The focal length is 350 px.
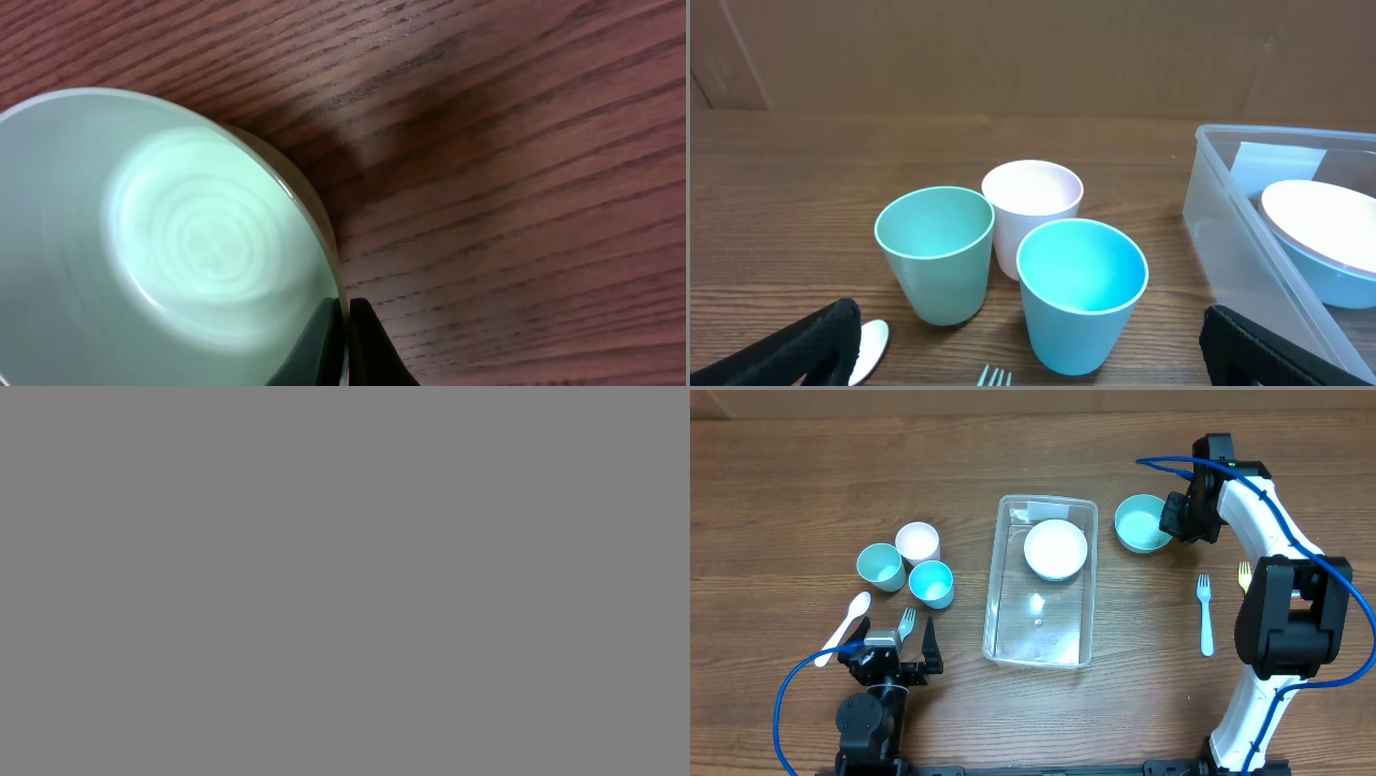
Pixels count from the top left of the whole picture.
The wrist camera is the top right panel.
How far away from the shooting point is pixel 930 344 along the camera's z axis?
249 millimetres

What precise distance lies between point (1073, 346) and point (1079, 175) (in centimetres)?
26.7

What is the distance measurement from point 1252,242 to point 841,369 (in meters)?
0.23

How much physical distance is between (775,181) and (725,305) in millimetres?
187

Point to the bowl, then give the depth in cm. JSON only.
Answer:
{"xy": [1323, 241], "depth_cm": 26.3}

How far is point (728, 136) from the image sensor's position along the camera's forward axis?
0.51 meters

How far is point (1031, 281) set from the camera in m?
0.23

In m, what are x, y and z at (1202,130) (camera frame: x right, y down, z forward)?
(0.157, -0.060, 0.322)

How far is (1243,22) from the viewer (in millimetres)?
511

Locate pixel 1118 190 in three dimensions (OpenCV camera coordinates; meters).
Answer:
(0.101, -0.005, 0.417)

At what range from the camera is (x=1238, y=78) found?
0.56 m

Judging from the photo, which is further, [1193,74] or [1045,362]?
[1193,74]

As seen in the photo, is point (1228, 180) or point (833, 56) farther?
point (833, 56)

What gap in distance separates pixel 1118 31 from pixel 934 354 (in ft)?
1.60

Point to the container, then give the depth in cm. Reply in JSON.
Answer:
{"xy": [1226, 227], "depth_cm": 26.7}

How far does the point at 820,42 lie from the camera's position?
1.692ft

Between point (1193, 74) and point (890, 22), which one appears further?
point (1193, 74)

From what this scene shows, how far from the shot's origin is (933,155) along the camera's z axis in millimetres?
471

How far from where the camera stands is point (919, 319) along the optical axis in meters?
0.27
